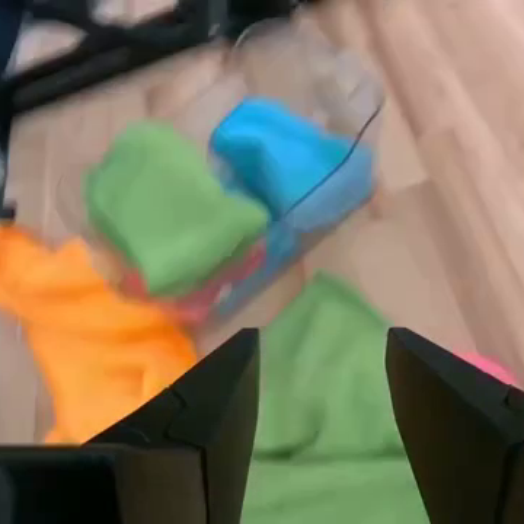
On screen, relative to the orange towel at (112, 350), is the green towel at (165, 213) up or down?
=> Up.
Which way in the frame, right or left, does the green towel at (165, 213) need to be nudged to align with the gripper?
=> Right.
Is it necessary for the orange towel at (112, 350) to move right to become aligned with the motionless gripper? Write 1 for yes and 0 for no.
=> 1
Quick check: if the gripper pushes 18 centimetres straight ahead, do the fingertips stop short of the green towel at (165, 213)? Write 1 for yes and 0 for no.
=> 1
